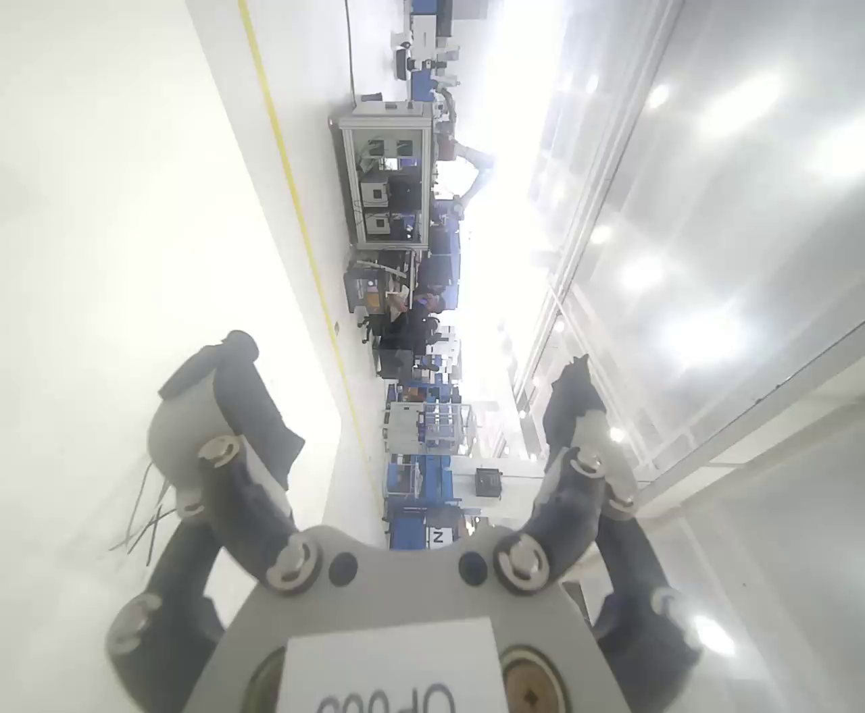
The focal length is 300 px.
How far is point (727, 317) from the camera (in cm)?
286.0
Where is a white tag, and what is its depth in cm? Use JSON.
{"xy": [442, 667], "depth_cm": 5.3}
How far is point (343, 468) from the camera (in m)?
3.36
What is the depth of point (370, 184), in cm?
291.2
